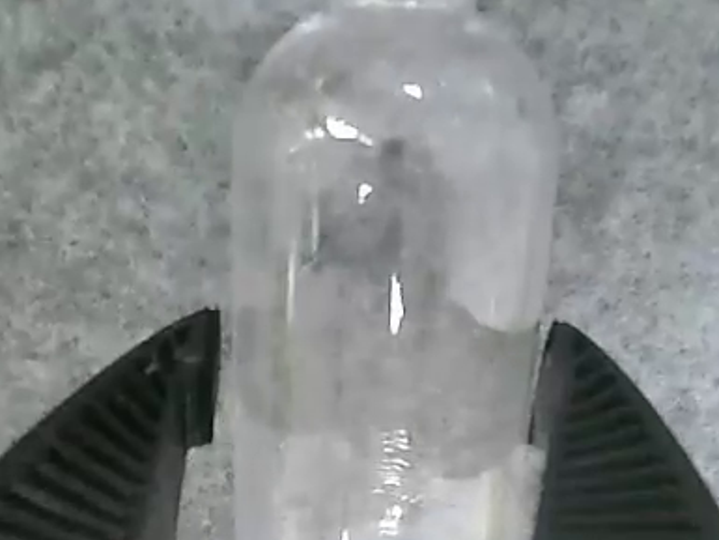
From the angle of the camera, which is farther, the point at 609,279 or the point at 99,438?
the point at 609,279

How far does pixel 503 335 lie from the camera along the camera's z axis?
141 millimetres

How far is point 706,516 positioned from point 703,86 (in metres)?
0.08

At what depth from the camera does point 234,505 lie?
14.6cm

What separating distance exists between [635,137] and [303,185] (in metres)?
0.06

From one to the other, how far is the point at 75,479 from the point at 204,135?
55 millimetres

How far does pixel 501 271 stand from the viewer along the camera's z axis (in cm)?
13.7

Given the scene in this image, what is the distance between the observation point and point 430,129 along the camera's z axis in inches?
4.93

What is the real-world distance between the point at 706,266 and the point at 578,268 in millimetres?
24

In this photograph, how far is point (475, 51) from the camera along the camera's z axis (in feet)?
0.41

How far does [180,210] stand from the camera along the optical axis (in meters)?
0.13

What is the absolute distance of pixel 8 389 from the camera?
0.14 m

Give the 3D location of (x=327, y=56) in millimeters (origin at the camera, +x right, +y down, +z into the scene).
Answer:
(-5, -31, 121)

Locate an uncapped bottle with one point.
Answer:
(381, 225)

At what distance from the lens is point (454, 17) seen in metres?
0.12

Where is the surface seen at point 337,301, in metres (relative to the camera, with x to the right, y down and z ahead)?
(-0.004, 0.005, 0.133)

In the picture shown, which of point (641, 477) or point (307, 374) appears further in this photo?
point (307, 374)
